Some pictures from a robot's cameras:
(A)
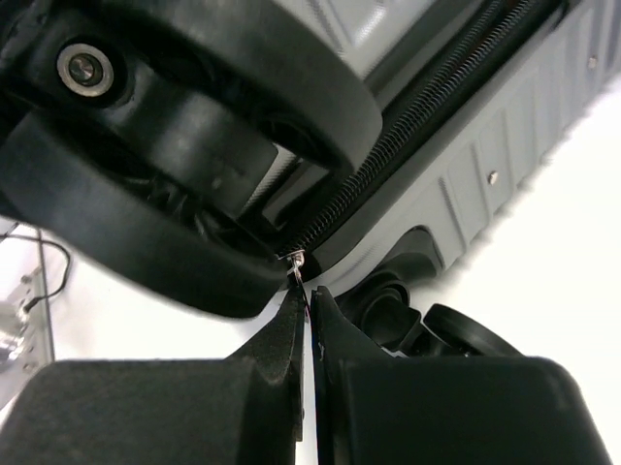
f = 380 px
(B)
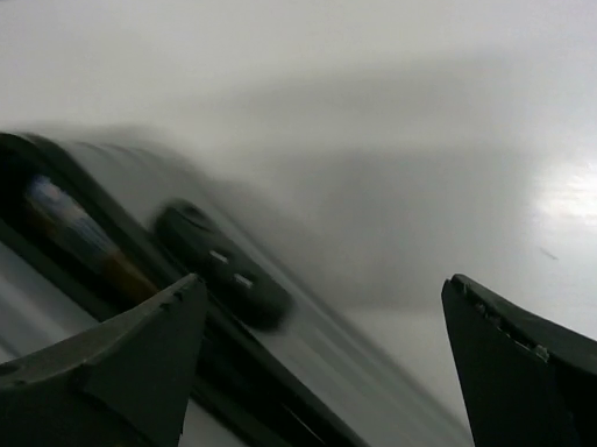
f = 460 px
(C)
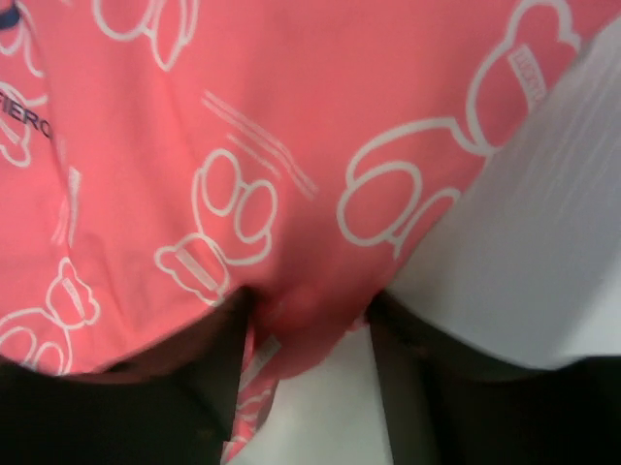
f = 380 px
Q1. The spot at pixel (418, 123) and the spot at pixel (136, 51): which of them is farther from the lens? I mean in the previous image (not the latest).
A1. Given the spot at pixel (418, 123) and the spot at pixel (136, 51), the farther one from the lens is the spot at pixel (136, 51).

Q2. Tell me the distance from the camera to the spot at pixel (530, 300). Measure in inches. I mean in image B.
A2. From the lens, the spot at pixel (530, 300) is about 9.6 inches away.

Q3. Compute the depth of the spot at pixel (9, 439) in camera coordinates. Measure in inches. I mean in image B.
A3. Seen from the camera, the spot at pixel (9, 439) lies at a depth of 2.4 inches.

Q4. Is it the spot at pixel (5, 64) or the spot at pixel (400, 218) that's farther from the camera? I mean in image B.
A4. As for the spot at pixel (5, 64) and the spot at pixel (400, 218), the farther away is the spot at pixel (5, 64).

